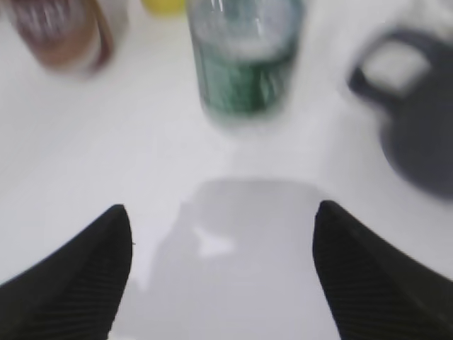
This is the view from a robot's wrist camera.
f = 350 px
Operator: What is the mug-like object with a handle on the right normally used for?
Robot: It is normally used for holding drinks.
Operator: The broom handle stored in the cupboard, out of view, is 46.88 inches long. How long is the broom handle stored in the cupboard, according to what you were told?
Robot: The broom handle is 46.88 inches long.
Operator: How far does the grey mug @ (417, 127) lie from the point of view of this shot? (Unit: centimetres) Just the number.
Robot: 17.8
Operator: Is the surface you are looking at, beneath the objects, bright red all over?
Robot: No, the surface is white or pale grey, not bright red.
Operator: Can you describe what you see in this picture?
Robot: A blurry view of a shiny white surface shows a green cylindrical object, a reddish-brown object and a bit of something yellow at the top, a dark mug-like object with a handle on the right, and two dark gripper fingers at the bottom.
